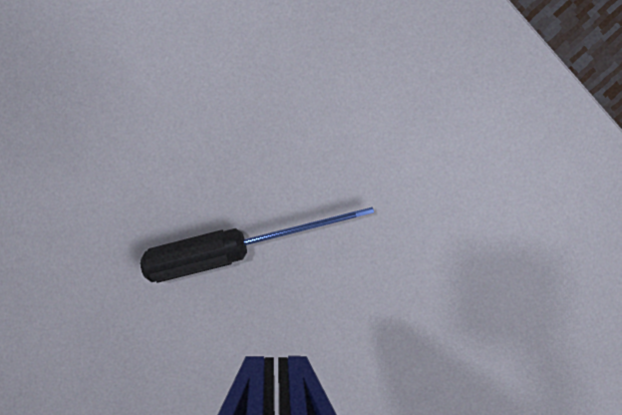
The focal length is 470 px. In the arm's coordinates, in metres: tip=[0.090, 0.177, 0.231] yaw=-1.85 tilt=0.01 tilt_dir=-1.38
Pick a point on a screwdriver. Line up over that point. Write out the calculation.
Screwdriver: pixel (215, 249)
Spot straight below the gripper: (269, 189)
Offset right in the picture ≈ -0.030 m
Offset up in the picture ≈ -0.028 m
Picture right, in the arm's axes = (cos(yaw), sin(yaw)) = (cos(-1.85), sin(-1.85)) = (-0.276, -0.961)
Picture up, in the arm's axes = (-sin(yaw), cos(yaw)) = (0.961, -0.276)
Move = offset right × picture right + offset up × picture up = -0.030 × (-0.276, -0.961) + (-0.028) × (0.961, -0.276) = (-0.019, 0.037) m
Goal = tip + move = (0.090, 0.177) + (-0.019, 0.037) = (0.071, 0.214) m
Distance to move = √((-0.019)² + 0.037²) = 0.042 m
Lined up before the move (within 0.02 m)? 0.042 ≥ 0.02, so no
